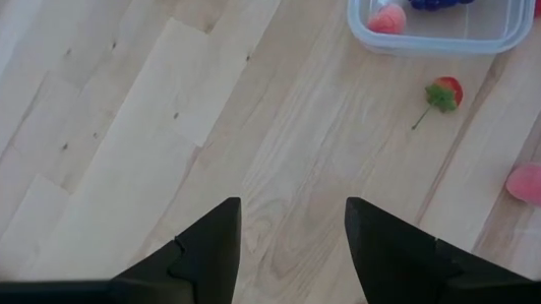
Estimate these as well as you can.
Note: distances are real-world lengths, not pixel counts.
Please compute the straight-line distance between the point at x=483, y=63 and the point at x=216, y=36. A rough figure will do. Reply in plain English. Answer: The actual distance between the point at x=483, y=63 and the point at x=216, y=36 is close to 0.23 m.
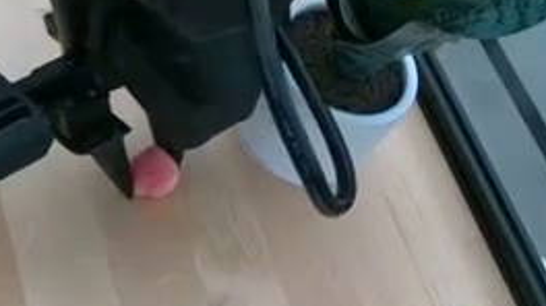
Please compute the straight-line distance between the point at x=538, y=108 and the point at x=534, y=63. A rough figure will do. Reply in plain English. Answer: The actual distance between the point at x=538, y=108 and the point at x=534, y=63 is close to 0.18 m.
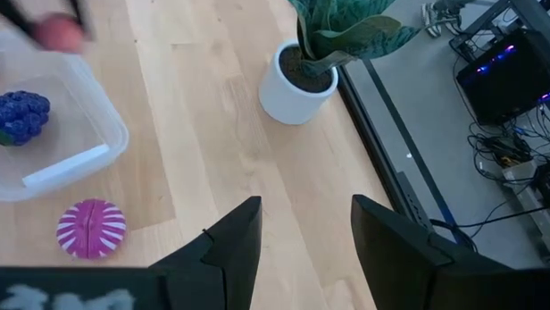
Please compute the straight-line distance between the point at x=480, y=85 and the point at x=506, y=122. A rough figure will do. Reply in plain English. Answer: The actual distance between the point at x=480, y=85 and the point at x=506, y=122 is close to 0.33 m.
